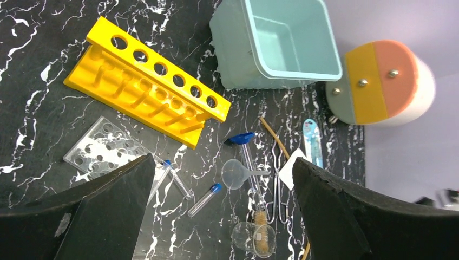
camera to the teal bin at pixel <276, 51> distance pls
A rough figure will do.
66 centimetres.

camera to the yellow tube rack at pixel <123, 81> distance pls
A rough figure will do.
32 centimetres.

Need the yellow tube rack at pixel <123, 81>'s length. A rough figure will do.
24 centimetres.

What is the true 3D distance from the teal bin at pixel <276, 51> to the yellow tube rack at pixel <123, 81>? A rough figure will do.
47 centimetres.

